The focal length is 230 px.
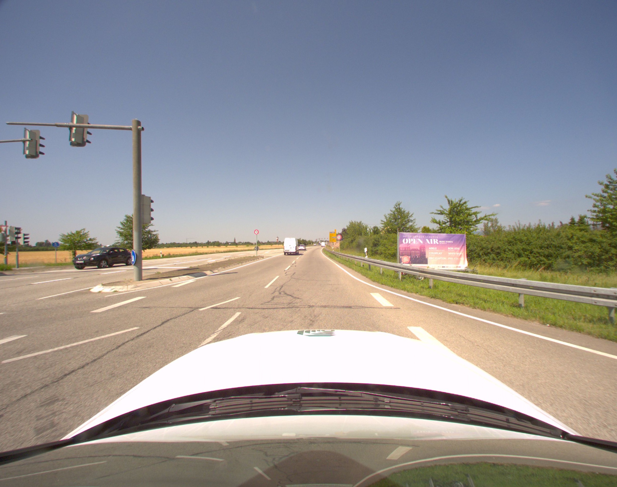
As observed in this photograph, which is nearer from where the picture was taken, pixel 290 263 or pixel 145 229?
pixel 290 263

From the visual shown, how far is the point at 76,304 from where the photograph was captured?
20.0 ft

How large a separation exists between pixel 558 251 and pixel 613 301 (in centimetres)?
1309

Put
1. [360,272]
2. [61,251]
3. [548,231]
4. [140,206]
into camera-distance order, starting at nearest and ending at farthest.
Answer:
[140,206]
[360,272]
[548,231]
[61,251]

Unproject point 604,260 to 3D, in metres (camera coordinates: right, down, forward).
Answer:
(16.05, 1.03, 12.72)

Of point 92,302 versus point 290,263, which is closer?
point 92,302

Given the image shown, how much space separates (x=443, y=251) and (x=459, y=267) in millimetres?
1127

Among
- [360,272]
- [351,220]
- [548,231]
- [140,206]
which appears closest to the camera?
[140,206]

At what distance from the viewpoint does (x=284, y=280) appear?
9968 mm

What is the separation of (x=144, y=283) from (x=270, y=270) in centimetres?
670

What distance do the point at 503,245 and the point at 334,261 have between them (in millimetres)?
12881

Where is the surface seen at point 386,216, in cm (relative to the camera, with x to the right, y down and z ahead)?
(986, -342, 3069)

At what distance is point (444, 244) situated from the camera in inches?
442

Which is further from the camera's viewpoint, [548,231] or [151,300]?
[548,231]

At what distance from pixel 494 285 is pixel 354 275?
613cm

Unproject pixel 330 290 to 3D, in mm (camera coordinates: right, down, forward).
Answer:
(576, 1591, 7628)

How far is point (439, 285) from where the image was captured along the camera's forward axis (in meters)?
8.56

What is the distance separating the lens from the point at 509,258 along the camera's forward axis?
1515 cm

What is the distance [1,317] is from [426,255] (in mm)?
13684

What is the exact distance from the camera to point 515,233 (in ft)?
51.6

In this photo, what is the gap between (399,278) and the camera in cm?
941

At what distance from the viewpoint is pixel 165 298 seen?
6.65 meters

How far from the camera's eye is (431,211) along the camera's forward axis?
2112 centimetres
